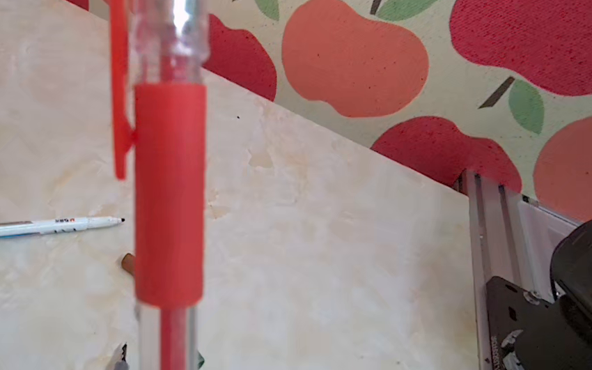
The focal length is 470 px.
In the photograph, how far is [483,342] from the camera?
0.444 m

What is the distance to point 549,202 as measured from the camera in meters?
0.698

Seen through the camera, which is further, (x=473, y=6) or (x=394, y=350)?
(x=473, y=6)

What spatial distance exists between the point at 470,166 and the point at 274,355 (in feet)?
1.465

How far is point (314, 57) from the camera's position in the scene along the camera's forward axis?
0.671m

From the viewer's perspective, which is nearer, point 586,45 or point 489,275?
point 489,275

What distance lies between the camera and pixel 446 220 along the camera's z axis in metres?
0.576

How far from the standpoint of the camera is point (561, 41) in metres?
0.613

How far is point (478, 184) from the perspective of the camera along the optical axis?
677 mm

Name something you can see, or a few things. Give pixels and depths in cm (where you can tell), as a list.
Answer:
- red pen [169, 194]: 6.1 cm
- brown cap [127, 264]

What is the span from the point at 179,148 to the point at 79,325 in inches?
10.58

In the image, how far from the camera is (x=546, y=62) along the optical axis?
62.6 centimetres

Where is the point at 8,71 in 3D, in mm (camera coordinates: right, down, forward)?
(-313, -118, 451)

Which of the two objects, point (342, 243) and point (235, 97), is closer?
point (342, 243)

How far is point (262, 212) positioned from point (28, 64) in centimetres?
30.9

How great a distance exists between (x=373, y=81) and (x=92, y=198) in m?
0.425

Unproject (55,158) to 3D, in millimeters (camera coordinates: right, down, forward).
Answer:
(-216, -23, 383)

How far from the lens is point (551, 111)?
2.126 feet
